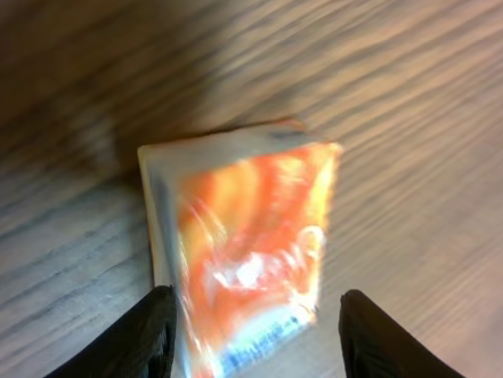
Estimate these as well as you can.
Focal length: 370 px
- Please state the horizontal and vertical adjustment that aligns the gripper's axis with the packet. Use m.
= 0.006 left, then 0.029 up
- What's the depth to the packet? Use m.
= 0.094
